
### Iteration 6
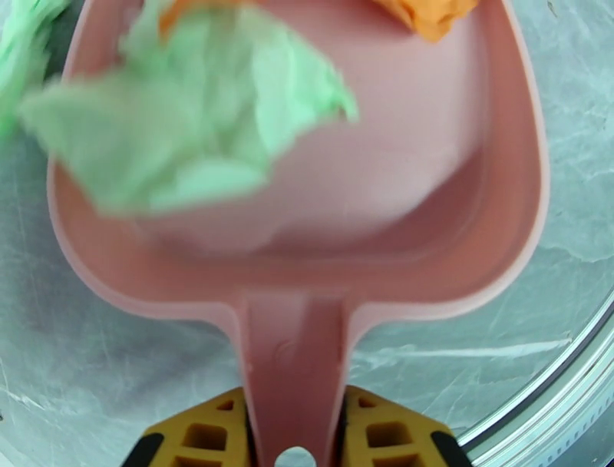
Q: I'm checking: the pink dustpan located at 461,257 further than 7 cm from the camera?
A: Yep.
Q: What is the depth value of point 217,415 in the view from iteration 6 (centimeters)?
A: Roughly 7.2 cm.

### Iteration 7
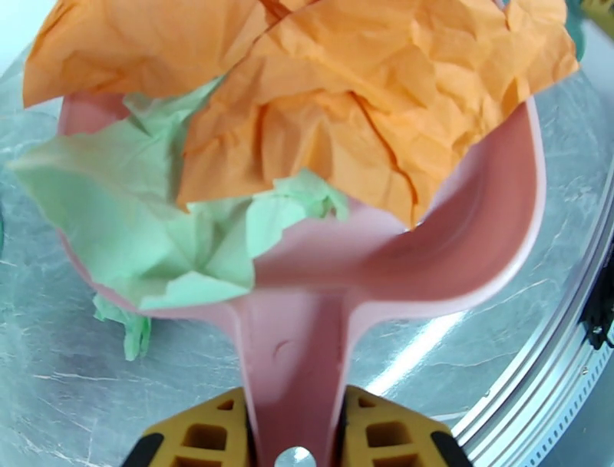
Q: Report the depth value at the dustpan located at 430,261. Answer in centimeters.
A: Roughly 9.6 cm.

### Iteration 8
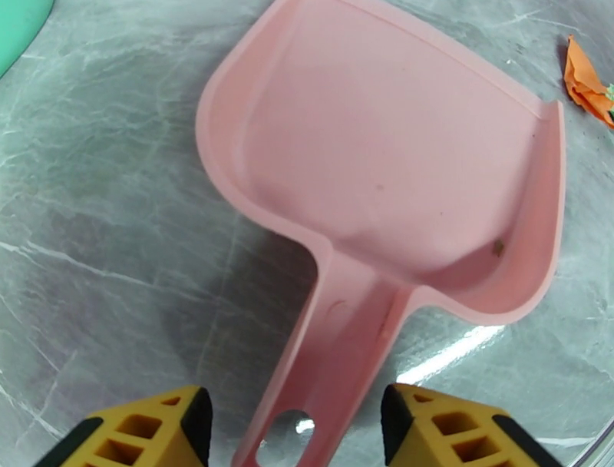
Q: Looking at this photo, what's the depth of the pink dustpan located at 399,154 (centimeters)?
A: Roughly 11.8 cm.
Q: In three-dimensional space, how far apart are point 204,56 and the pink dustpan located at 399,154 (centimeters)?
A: Roughly 9.3 cm.
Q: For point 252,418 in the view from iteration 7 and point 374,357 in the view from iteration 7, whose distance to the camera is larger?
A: Point 374,357 in the view from iteration 7.
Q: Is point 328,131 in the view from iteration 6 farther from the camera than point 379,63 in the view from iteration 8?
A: Nope.

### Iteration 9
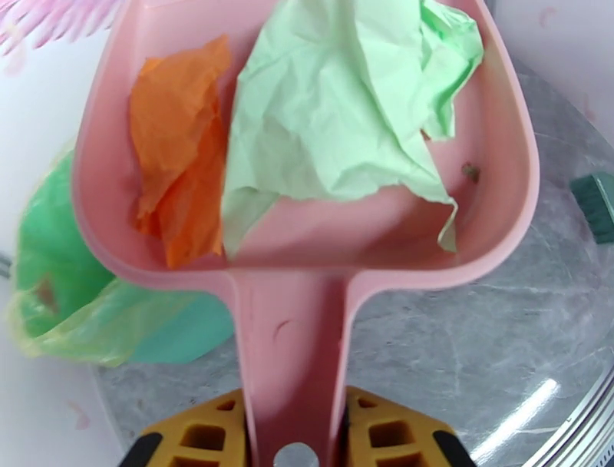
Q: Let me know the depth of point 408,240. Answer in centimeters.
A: Roughly 10.1 cm.
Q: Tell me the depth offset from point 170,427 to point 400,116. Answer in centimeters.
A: Roughly 2.8 cm.
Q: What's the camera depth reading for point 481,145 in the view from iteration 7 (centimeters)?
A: Roughly 9.4 cm.
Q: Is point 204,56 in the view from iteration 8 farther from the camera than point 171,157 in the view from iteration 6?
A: Yep.
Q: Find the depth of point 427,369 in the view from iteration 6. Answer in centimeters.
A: Roughly 12.1 cm.
